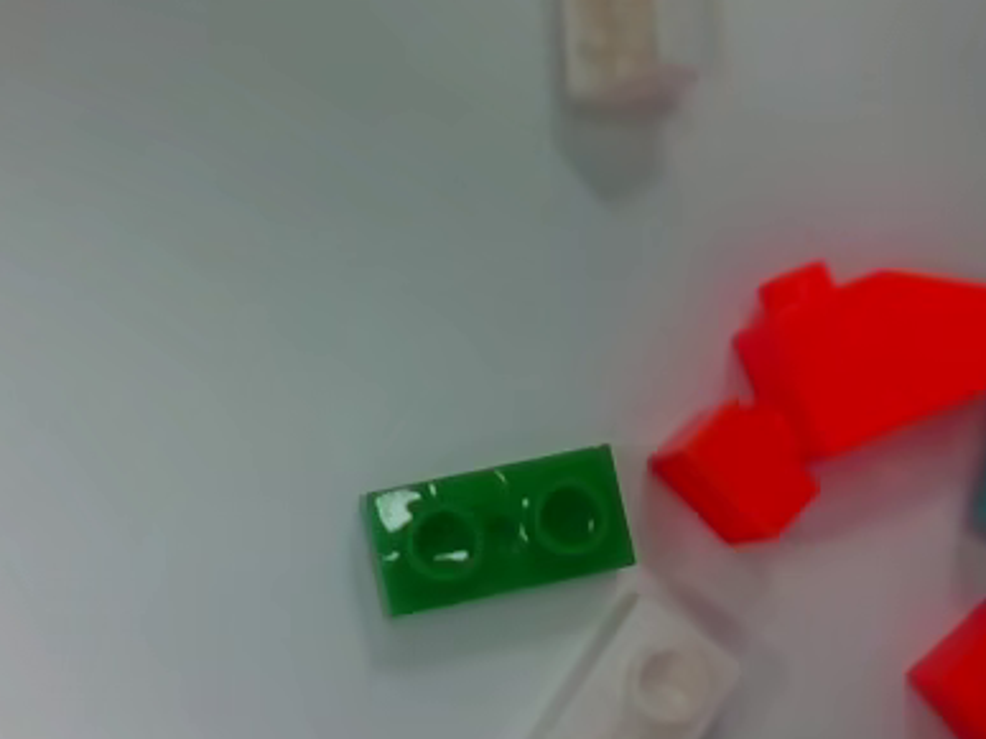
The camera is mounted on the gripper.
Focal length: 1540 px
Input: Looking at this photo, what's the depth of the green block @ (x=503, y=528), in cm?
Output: 18.9
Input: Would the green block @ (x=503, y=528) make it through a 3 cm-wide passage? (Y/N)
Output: Y.
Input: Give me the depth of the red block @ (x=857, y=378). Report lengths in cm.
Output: 19.0
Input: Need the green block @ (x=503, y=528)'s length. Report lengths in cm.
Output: 3.1
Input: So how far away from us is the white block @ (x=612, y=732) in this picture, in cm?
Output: 18.5
